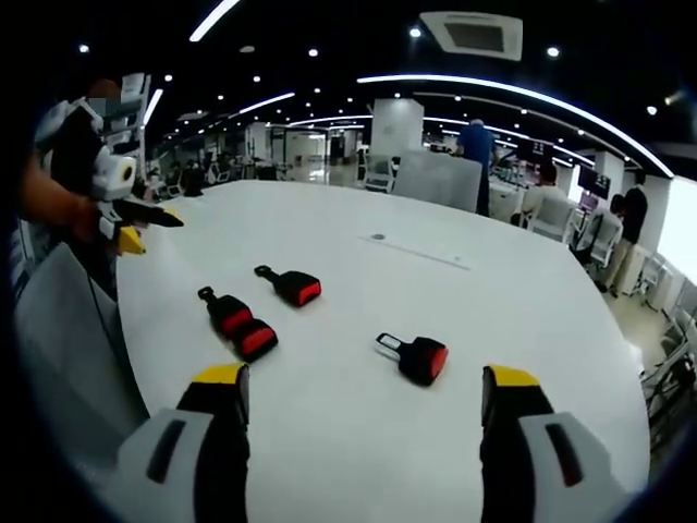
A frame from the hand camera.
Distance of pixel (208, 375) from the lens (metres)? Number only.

0.09

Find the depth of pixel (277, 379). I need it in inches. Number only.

9

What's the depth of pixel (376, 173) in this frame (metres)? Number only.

3.03

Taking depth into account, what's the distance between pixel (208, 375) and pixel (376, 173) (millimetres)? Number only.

3261

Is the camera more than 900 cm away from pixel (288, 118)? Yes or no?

No

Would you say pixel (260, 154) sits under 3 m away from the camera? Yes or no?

No

